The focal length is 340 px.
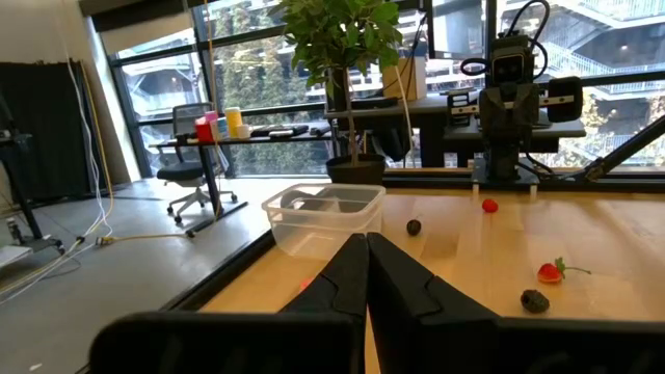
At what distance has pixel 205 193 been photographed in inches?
129.35

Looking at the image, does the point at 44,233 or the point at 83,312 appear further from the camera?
the point at 44,233

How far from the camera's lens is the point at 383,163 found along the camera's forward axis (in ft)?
2.142

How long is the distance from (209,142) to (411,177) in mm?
1985

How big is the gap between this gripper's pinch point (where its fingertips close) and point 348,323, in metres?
0.074

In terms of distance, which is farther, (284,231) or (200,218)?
(200,218)

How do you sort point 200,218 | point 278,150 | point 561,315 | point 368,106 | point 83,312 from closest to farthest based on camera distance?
point 561,315, point 368,106, point 83,312, point 200,218, point 278,150

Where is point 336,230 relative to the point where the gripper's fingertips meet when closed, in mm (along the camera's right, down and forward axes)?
(-10, 33, 332)

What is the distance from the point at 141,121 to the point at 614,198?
177.35 inches

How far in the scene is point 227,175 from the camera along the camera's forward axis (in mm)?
3680

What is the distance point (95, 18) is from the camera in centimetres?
374.5

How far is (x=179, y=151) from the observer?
10.841 feet

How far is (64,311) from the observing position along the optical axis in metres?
1.898

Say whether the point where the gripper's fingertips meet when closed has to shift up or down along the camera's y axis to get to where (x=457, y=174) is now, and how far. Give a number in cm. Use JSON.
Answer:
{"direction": "up", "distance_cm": 5.7}

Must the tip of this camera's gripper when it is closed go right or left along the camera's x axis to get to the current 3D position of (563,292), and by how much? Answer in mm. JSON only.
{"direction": "right", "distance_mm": 248}

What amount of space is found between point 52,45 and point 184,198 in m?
2.252

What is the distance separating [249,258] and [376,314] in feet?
1.506

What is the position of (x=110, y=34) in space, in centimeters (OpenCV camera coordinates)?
(-253.6, -175.4, 375.2)

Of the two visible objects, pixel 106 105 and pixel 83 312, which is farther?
pixel 106 105

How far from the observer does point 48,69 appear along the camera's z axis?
355.9 cm

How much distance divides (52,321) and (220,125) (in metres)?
1.516

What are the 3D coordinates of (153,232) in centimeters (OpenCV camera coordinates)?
(-160.3, 36.7, 294.1)

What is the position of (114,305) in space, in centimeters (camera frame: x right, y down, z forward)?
(-125.8, 65.9, 189.9)

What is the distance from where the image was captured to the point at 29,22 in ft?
11.415

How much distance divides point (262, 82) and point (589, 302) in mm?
3404

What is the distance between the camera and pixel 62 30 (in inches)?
141.40

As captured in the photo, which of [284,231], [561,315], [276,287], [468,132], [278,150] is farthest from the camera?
[278,150]
